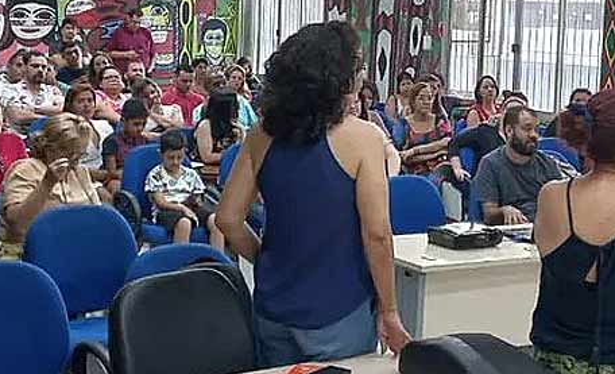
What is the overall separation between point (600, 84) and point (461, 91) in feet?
8.22

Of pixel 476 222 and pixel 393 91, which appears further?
pixel 393 91

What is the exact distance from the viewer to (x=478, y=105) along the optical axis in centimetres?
951

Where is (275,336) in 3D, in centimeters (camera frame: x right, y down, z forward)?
(-9, 42, 327)

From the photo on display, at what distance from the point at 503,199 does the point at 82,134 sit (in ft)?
6.87

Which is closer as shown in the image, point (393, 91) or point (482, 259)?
point (482, 259)

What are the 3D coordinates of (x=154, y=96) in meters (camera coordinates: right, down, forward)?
(-1.27, -0.76, 9.76)

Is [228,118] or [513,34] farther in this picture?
[513,34]

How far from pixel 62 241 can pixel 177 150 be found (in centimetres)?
200

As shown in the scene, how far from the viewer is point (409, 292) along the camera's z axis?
4618 mm

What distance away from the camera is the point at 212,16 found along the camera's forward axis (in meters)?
16.1

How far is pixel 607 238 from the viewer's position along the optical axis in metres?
2.85

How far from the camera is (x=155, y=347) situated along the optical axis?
9.93 feet

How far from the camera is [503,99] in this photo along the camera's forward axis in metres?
9.88

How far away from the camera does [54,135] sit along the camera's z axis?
5.27m

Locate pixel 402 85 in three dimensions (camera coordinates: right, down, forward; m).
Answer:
(0.90, -0.96, 10.83)

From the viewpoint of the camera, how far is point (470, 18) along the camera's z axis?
12537mm

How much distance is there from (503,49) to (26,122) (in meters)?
5.23

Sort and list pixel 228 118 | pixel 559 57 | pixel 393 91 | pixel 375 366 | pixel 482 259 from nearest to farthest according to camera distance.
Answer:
pixel 375 366, pixel 482 259, pixel 228 118, pixel 559 57, pixel 393 91

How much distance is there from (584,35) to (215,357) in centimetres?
848

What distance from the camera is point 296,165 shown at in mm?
3202

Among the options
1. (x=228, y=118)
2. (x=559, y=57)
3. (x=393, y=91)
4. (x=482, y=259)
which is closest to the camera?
(x=482, y=259)

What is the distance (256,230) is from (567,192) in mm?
3180
